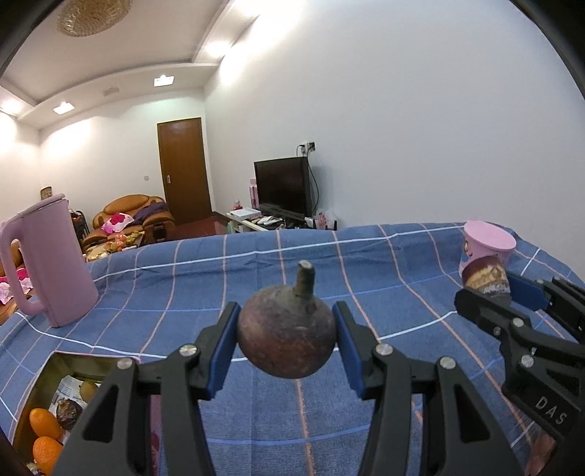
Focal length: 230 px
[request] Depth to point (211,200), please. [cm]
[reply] 427.5 cm
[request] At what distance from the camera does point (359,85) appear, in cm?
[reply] 99.3 cm
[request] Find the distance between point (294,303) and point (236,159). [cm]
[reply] 306.8 cm
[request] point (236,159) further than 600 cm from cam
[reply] no
